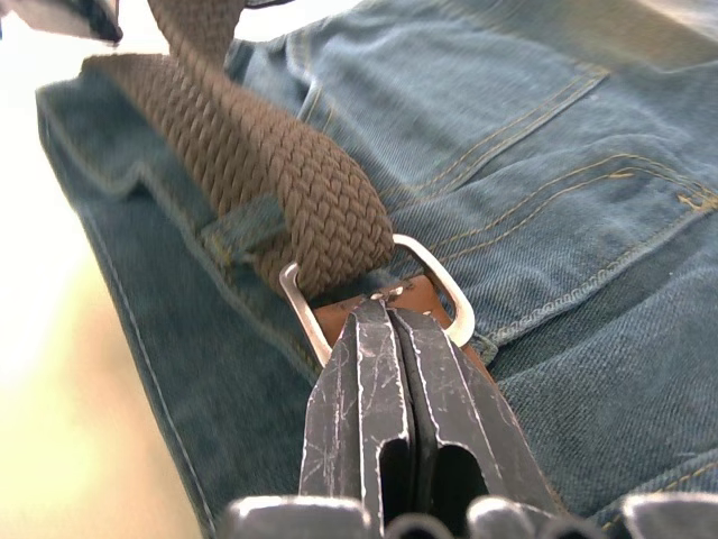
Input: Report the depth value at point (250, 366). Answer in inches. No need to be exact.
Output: roughly 5 inches
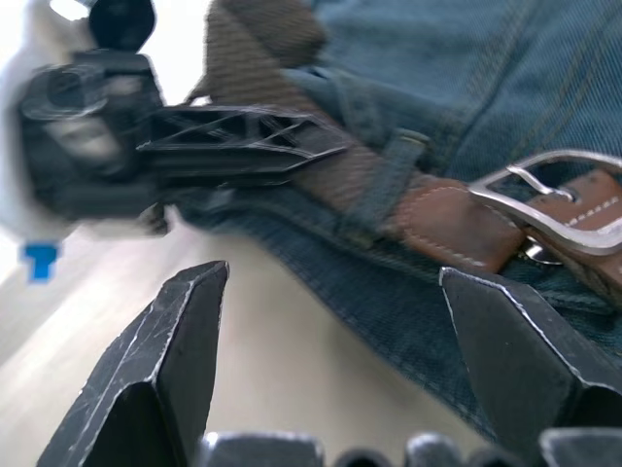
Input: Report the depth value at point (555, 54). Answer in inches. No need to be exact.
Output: roughly 6 inches
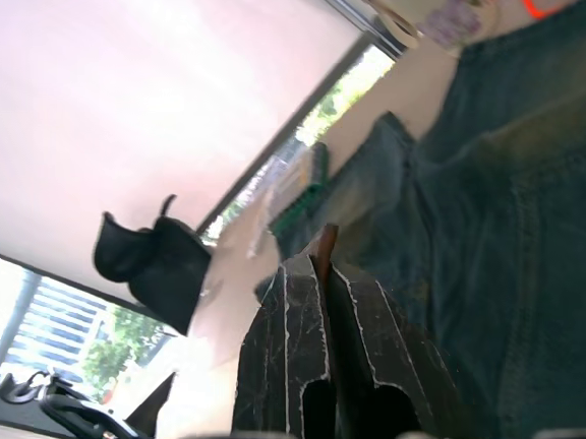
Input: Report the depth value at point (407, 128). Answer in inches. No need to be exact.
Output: roughly 19 inches
